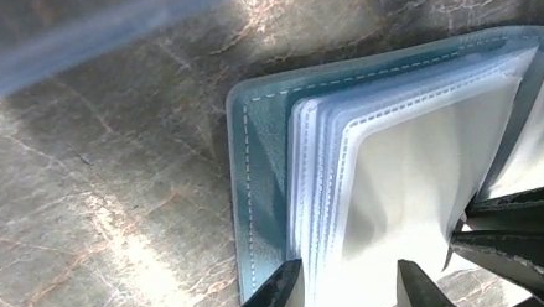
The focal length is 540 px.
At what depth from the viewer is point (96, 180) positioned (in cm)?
12.2

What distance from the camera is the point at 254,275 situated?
16.2cm

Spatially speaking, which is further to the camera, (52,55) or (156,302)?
(156,302)

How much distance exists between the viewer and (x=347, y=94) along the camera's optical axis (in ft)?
0.409

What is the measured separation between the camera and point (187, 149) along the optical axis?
0.125m

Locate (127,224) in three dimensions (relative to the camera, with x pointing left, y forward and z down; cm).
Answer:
(3.4, 13.2, 1.7)

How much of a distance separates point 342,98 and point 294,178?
0.025 meters

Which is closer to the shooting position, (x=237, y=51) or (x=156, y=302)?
(x=237, y=51)

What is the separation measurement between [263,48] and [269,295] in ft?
0.170

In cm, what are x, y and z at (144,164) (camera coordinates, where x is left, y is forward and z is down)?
(2.7, 12.3, 0.3)

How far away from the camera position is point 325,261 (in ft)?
0.486

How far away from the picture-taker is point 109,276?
0.463ft

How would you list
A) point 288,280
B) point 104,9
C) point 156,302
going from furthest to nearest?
point 156,302
point 288,280
point 104,9

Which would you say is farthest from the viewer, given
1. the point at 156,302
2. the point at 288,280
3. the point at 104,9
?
the point at 156,302

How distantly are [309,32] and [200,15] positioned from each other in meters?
0.024

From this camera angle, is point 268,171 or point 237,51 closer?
point 237,51

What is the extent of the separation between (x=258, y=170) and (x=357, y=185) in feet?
0.082

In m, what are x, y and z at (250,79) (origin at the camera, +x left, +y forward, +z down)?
(0.004, 0.119, -0.016)

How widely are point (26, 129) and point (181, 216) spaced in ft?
0.136

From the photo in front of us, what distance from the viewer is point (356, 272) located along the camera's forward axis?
6.28 inches

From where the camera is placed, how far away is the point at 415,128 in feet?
0.434

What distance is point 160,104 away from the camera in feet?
0.380
